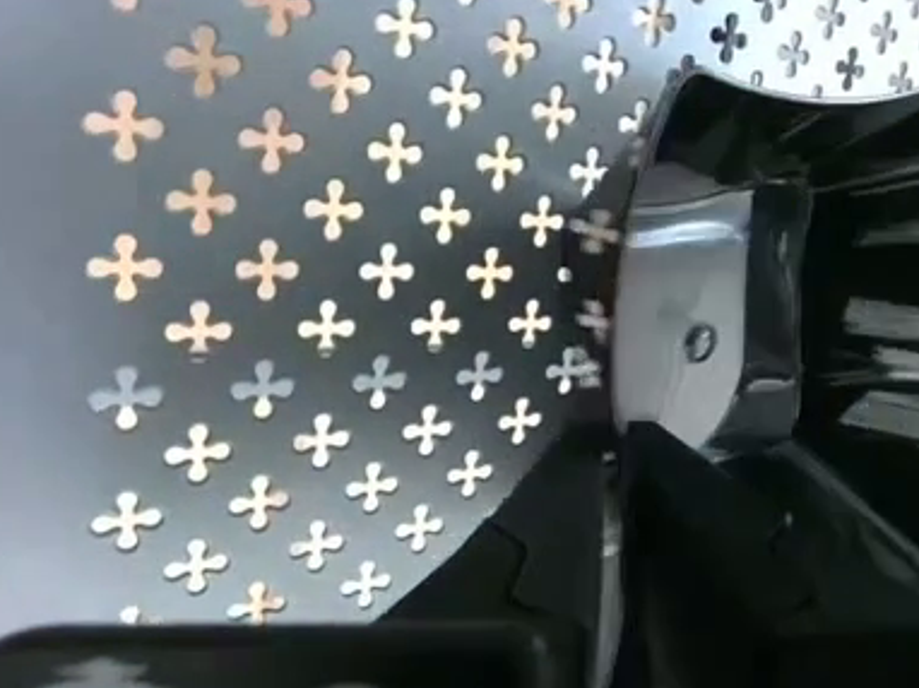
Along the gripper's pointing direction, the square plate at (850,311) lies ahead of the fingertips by 1.8 inches.
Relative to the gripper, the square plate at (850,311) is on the right.
